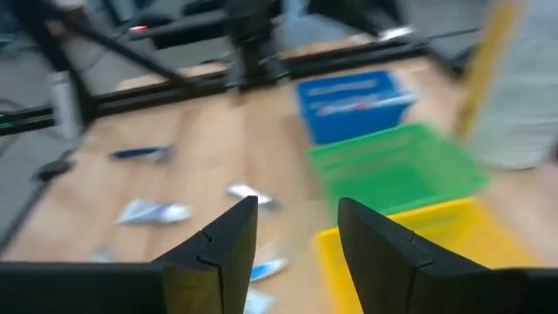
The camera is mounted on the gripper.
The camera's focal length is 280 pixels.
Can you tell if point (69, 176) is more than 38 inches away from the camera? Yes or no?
No.
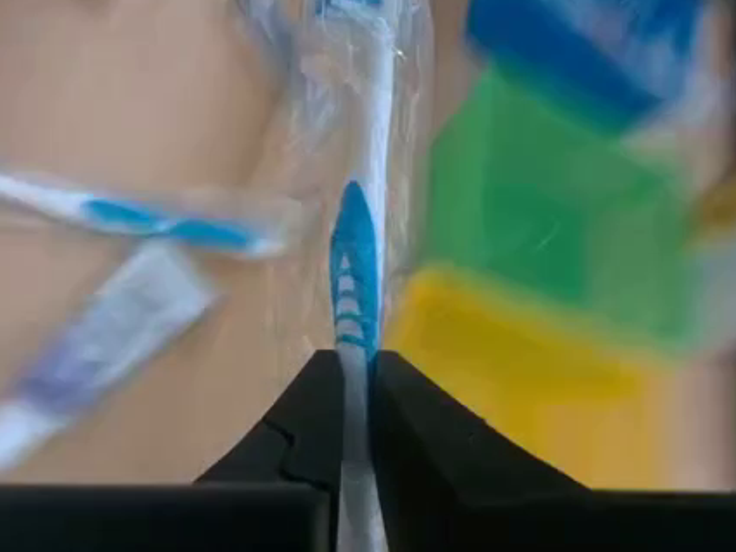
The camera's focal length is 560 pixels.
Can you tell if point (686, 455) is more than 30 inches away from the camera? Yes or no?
No.
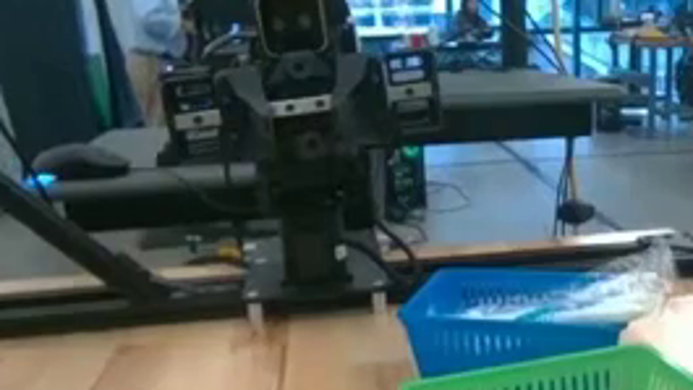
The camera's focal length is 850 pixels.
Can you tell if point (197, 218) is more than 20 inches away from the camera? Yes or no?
Yes.
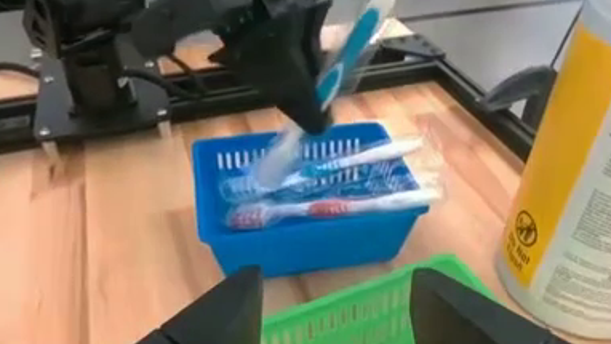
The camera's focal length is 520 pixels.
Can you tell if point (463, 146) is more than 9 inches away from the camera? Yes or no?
Yes.
